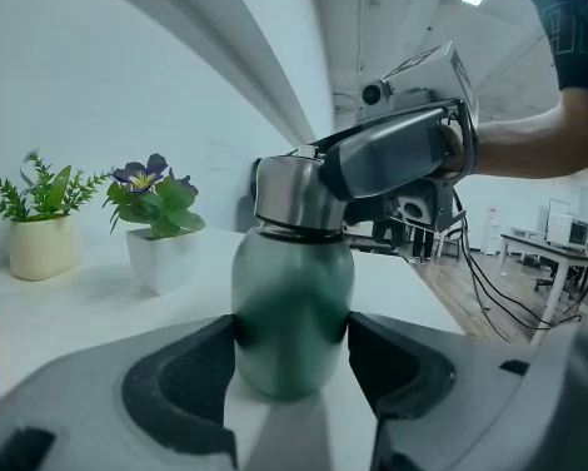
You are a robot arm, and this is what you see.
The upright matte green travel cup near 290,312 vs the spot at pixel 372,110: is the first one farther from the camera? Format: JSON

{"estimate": false}

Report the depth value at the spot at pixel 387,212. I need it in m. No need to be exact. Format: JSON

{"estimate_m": 0.18}

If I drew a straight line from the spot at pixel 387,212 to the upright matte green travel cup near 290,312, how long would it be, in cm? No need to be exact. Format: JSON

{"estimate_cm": 15}

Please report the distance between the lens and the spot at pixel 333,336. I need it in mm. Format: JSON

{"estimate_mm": 83}

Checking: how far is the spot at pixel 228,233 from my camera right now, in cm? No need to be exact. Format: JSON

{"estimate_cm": 50}

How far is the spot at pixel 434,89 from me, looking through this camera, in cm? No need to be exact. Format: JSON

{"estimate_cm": 9}

